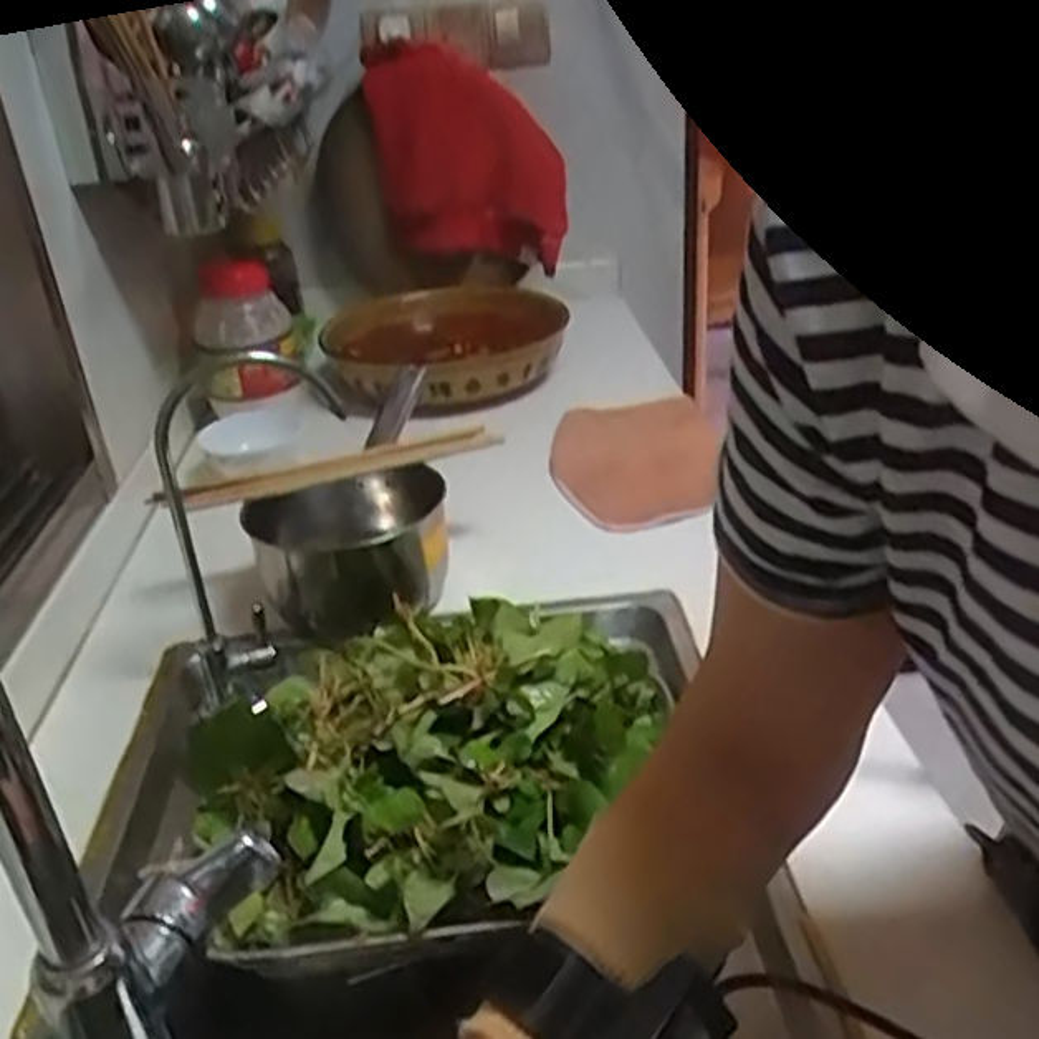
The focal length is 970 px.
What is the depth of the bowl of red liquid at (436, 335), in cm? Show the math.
Endpoints: (320, 349), (570, 320)
True span ≈ 31.8 cm
Span in the image = √((570 - 320)² + (349 - 320)²) = 252 px
Depth = focal length · true span / span in the image = 970 · 31.8 / 252 = 122.4 cm
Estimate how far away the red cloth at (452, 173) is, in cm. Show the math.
Endpoints: (443, 45), (443, 255)
True span ≈ 28.6 cm
Span in the image = 255 - 45 = 210 px
Depth = focal length · true span / span in the image = 970 · 28.6 / 210 = 132.1 cm
